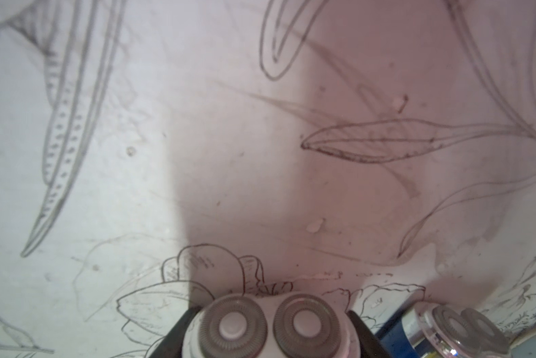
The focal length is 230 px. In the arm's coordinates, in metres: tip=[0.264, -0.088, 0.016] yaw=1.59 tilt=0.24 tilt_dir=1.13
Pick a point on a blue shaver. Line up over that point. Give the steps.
Blue shaver: pixel (267, 332)
Going straight down, the gripper lands at: (267, 302)
Error right in the picture ≈ -0.005 m
Error up in the picture ≈ 0.024 m (measured in the arm's xy plane; from this camera angle, the point appears below the landing spot)
Picture right, in the arm's axes = (cos(yaw), sin(yaw)) = (cos(1.59), sin(1.59)) = (-0.019, 1.000)
Picture up, in the arm's axes = (-sin(yaw), cos(yaw)) = (-1.000, -0.019)
Move = error right × picture right + error up × picture up = -0.005 × (-0.019, 1.000) + 0.024 × (-1.000, -0.019) = (-0.024, -0.005) m
Goal = tip + move = (0.264, -0.088) + (-0.024, -0.005) = (0.240, -0.093) m
Distance to move = √((-0.024)² + (-0.005)²) = 0.025 m
Lined up to begin with (within 0.02 m)? 0.025 ≥ 0.02, so no
